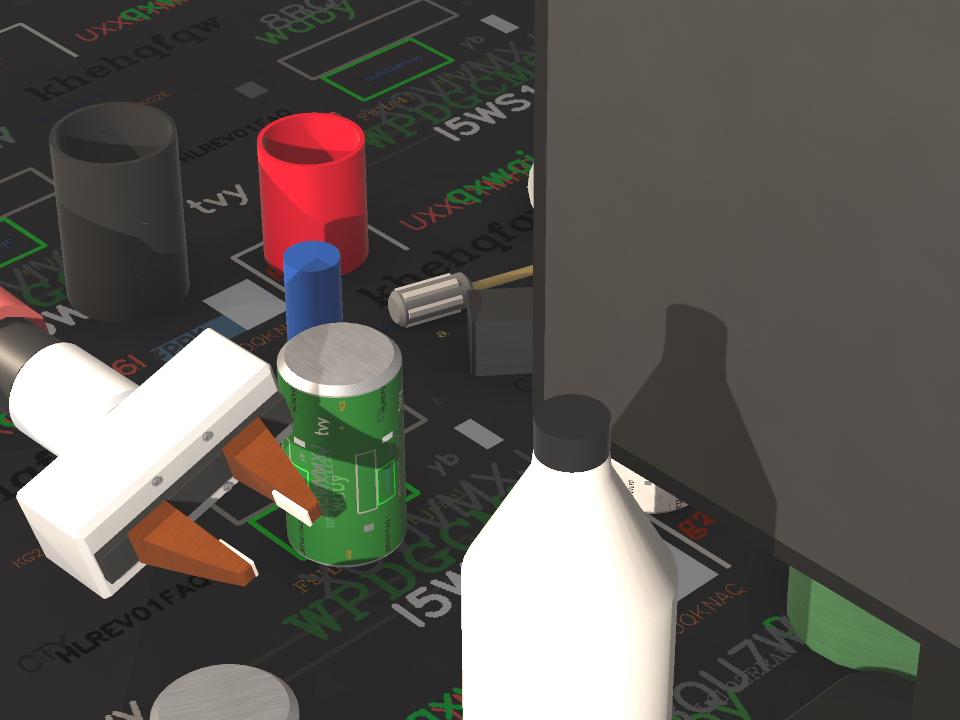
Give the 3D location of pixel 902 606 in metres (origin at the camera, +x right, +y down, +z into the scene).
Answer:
(0.190, 0.111, 1.182)

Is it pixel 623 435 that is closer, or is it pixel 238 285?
pixel 623 435

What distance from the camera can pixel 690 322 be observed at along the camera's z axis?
1210 mm

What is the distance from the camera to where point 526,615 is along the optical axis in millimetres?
1029

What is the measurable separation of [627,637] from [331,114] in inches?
27.79

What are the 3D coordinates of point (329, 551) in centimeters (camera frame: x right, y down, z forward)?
(-8.1, 10.3, 141.9)

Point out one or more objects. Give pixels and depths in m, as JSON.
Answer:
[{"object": "can", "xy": [346, 441], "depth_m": 1.375}, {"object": "screwdriver", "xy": [441, 296], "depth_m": 1.612}]

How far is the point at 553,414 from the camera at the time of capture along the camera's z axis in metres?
1.02

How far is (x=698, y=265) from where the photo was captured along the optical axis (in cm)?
118.9

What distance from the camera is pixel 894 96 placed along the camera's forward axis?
1.06m

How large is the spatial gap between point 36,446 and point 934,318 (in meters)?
0.62

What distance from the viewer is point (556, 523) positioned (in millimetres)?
1021

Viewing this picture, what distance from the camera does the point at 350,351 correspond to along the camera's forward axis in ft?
4.54

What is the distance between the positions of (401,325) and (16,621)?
0.34 meters

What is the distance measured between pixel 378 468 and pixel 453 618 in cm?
8.9

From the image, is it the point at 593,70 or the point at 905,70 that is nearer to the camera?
the point at 905,70

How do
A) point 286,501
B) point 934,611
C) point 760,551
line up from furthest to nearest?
point 760,551 → point 286,501 → point 934,611

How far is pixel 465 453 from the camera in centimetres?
151.3
